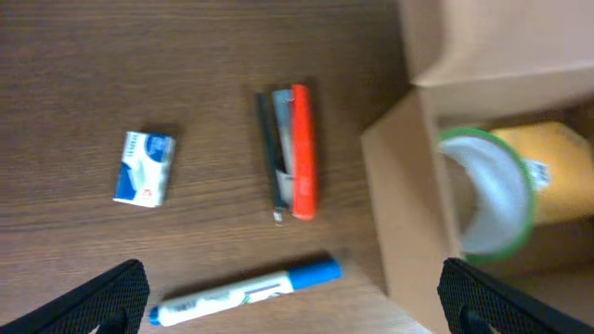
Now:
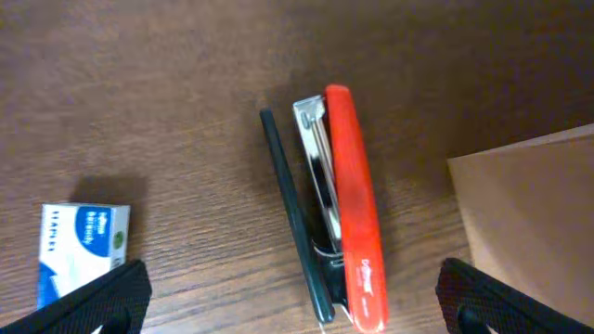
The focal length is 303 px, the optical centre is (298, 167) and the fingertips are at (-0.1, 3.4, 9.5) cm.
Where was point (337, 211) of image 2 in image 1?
[291, 153]
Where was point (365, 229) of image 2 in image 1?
[305, 164]
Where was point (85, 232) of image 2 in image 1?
[150, 148]
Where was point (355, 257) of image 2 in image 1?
[299, 177]
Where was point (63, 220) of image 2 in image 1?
[138, 140]
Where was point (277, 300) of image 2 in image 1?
[253, 205]
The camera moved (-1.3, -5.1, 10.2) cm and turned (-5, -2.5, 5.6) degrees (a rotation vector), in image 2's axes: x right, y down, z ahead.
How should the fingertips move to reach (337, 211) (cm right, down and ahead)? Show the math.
Match in image 1: (291, 153)
Lens distortion: small
Without the rotation = (291, 153) rotated by (5, 2.5, -5.6) degrees = (302, 126)
Shift in y = 126 - 211 = -85 px
Pixels from centre = 126 - 167 = -41 px
Depth = (focal length * move down - pixels from centre * move ahead) / shift = (303 * (-5.1) - (-41) * 10.2) / (-85) = (-1545.3 - (-418.2)) / (-85) = -1127.1 / (-85) = 13.3 cm
Right of the camera = (x - centre x) * depth / focal length = (337 - 298) * 13.3 / 303 = 1.7 cm
Down from the camera = (y - centre y) * depth / focal length = (211 - 167) * 13.3 / 303 = 1.9 cm
From the fingertips = (right, down, depth) - fingertips = (1.7, 1.9, 13.3) - (-0.1, 3.4, 9.5) = (1.8, -1.5, 3.8) cm
If I closed now, would that point be between the fingertips? no
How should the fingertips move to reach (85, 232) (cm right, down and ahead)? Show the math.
Match in image 1: (150, 148)
Lens distortion: small
Without the rotation = (150, 148) rotated by (5, 2.5, -5.6) degrees = (163, 136)
Shift in y = 136 - 232 = -96 px
Pixels from centre = 136 - 167 = -31 px
Depth = (focal length * move down - pixels from centre * move ahead) / shift = (303 * (-5.1) - (-31) * 10.2) / (-96) = (-1545.3 - (-316.2)) / (-96) = -1229.1 / (-96) = 12.8 cm
Right of the camera = (x - centre x) * depth / focal length = (85 - 298) * 12.8 / 303 = -9.0 cm
Down from the camera = (y - centre y) * depth / focal length = (232 - 167) * 12.8 / 303 = 2.7 cm
From the fingertips = (right, down, depth) - fingertips = (-9.0, 2.7, 12.8) - (-0.1, 3.4, 9.5) = (-8.9, -0.7, 3.3) cm
If I closed now, would that point be between the fingertips? no
